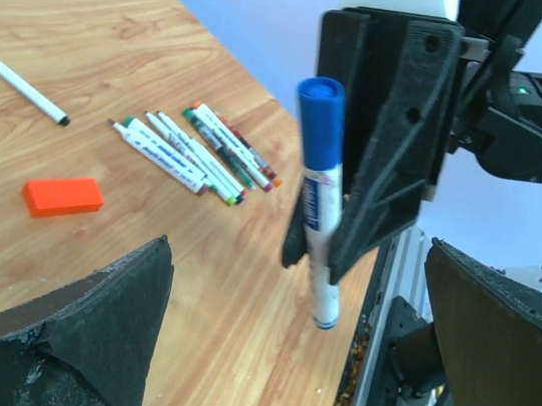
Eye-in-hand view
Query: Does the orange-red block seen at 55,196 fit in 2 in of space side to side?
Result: Yes.
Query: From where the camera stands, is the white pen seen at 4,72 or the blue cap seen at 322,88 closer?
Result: Should be the blue cap.
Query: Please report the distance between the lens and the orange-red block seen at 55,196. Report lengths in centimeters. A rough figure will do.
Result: 32 cm from the camera.
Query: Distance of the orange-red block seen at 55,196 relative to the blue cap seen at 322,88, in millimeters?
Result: roughly 257 mm
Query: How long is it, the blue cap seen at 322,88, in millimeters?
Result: Around 33 mm, longest side.
